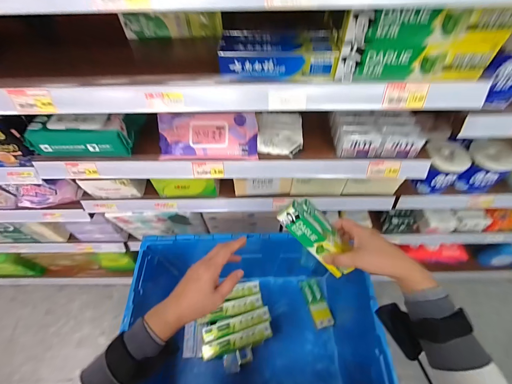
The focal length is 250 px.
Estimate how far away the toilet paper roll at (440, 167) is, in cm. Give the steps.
Endpoints: (417, 191), (465, 148)
Real size ~ 17.4 cm
Size in the image = sqrt((465 - 417)**2 + (191 - 148)**2) = 64 px
Distance = focal length * real size / size in the image = 250 * 17.4 / 64 = 68.0 cm
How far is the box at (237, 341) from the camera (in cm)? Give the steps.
Endpoints: (201, 355), (271, 329)
Real size ~ 21.1 cm
Size in the image = sqrt((271 - 201)**2 + (355 - 329)**2) = 75 px
Distance = focal length * real size / size in the image = 250 * 21.1 / 75 = 70.3 cm
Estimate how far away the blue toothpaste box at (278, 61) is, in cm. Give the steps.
Endpoints: (218, 62), (337, 60)
Real size ~ 19.0 cm
Size in the image = sqrt((337 - 218)**2 + (62 - 60)**2) = 119 px
Distance = focal length * real size / size in the image = 250 * 19.0 / 119 = 39.9 cm
